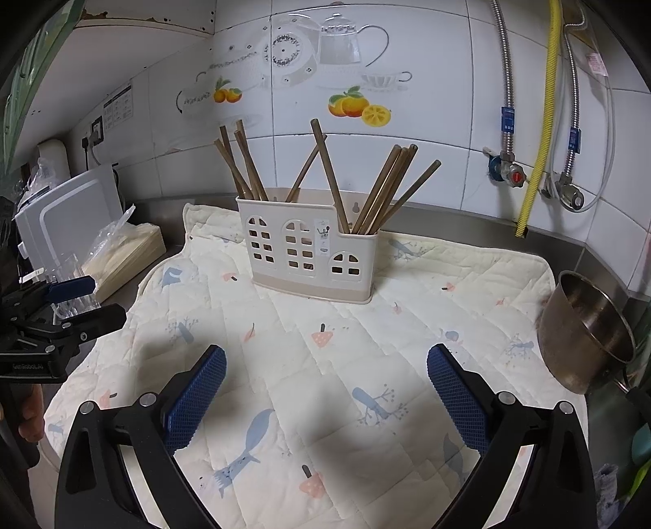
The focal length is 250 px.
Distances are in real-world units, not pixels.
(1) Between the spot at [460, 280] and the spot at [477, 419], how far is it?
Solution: 0.367 m
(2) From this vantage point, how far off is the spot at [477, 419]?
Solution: 0.062 m
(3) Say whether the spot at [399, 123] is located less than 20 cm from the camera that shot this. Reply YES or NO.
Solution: NO
